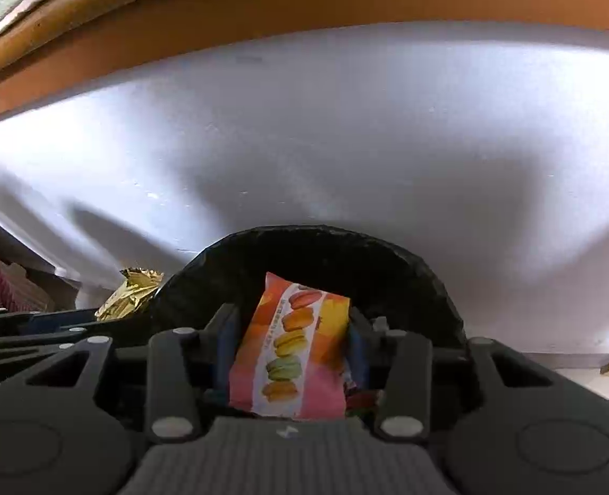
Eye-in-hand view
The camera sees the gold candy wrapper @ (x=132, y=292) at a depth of 7.5 inches.
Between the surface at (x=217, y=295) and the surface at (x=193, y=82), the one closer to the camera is the surface at (x=193, y=82).
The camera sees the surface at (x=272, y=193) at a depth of 12.4 inches.
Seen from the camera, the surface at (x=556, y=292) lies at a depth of 13.0 inches.
